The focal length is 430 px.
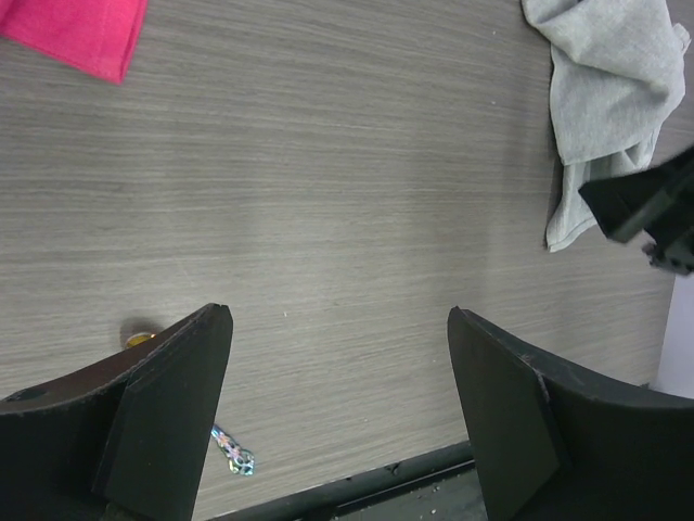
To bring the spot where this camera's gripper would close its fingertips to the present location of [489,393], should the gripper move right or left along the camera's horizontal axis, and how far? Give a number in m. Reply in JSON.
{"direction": "right", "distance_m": 0.039}

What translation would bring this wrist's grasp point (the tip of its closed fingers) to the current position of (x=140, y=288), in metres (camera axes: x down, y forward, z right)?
(0.000, 0.152, -0.144)

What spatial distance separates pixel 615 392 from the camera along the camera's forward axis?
0.242ft

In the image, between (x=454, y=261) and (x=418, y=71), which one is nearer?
(x=418, y=71)

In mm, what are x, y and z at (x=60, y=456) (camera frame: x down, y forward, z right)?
(27, 60, -41)

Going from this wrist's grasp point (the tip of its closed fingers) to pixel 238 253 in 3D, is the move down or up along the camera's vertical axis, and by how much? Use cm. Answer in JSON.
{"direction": "up", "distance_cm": 2.6}

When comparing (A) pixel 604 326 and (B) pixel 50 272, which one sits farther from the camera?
(A) pixel 604 326

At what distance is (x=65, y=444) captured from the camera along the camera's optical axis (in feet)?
0.199

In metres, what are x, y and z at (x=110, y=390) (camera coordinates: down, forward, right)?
(0.023, 0.075, -0.042)

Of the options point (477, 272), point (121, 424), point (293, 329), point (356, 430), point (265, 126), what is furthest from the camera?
point (477, 272)

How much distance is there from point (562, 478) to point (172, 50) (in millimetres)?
319

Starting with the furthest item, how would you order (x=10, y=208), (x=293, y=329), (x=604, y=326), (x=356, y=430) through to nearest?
(x=604, y=326) → (x=356, y=430) → (x=293, y=329) → (x=10, y=208)

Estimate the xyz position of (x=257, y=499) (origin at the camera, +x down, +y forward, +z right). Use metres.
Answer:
(0.210, 0.375, -0.080)

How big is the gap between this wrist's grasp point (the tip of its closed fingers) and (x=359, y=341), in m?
0.253

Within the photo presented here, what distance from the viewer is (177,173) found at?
0.299 m

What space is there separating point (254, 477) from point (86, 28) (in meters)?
0.356

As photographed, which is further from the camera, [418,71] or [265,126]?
[418,71]

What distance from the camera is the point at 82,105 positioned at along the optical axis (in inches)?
10.50

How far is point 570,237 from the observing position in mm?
509

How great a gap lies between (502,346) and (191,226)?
10.26 inches

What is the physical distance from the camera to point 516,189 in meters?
0.455

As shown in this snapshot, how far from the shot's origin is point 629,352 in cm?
62.2

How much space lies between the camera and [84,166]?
0.894ft

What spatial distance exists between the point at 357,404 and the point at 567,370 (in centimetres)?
34.1

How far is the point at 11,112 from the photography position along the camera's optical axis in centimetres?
25.1

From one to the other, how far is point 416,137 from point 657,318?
1.717ft

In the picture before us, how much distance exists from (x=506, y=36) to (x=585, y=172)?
0.180 meters
